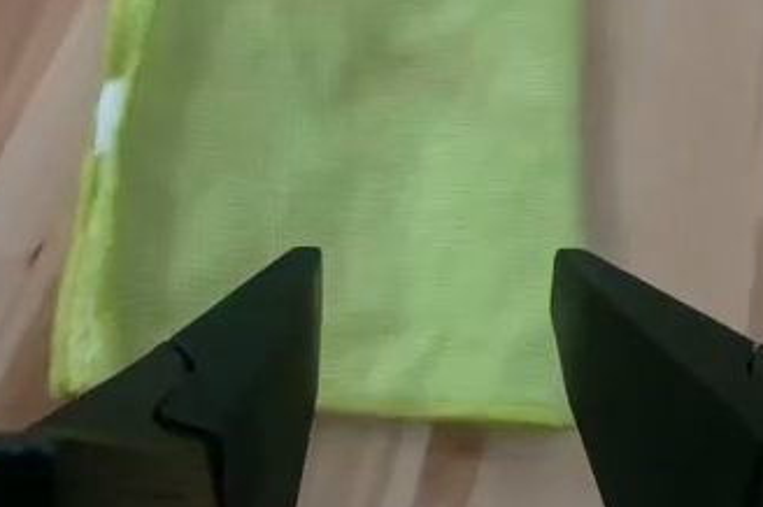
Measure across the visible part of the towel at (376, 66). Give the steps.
Physical span: about 15.1 cm
Endpoints: (108, 49), (579, 79)
Span in pixels = sqrt((579 - 108)^2 + (79 - 49)^2) = 472 px
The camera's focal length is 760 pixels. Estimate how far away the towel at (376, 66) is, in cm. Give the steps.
Depth = focal length * physical span / span in pixels = 760 * 15.1 / 472 = 24.3 cm
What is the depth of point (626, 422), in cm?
8.2
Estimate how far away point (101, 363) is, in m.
0.184
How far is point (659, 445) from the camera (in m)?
0.075
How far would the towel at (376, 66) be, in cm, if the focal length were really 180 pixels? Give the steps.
Depth = focal length * physical span / span in pixels = 180 * 15.1 / 472 = 5.8 cm
